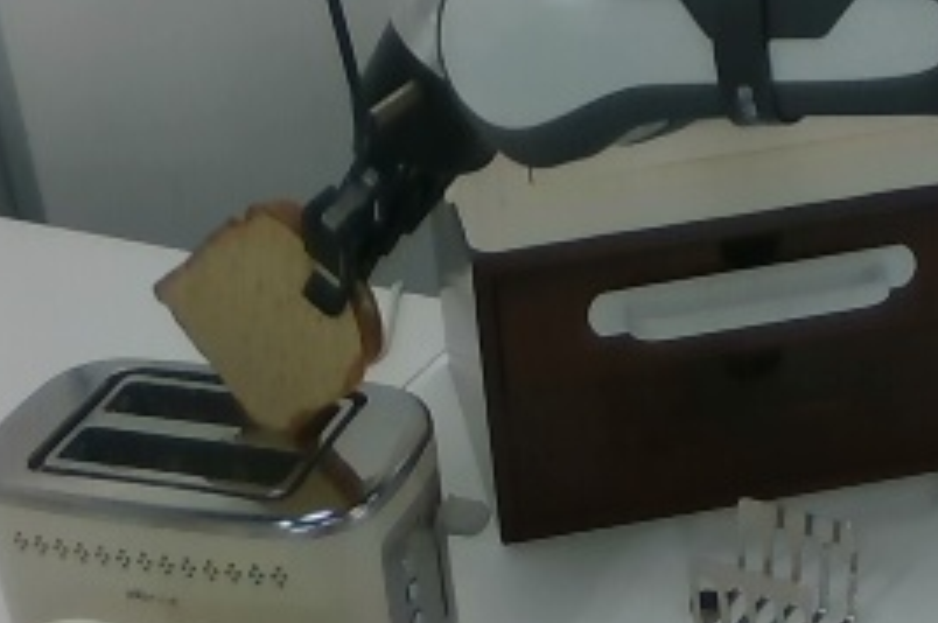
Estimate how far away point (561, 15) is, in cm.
78.8
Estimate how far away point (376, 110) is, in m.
0.993
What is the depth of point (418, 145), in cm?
99.0
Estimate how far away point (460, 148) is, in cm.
99.3
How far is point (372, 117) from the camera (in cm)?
99.6
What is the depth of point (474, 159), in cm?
100.3
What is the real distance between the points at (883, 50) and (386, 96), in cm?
31.9
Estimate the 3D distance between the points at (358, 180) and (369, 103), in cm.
3.8
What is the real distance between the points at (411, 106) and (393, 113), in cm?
1.2
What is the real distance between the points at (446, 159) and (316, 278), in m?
0.123
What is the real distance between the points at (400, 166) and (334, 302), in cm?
11.6
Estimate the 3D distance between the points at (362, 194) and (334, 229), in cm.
2.2
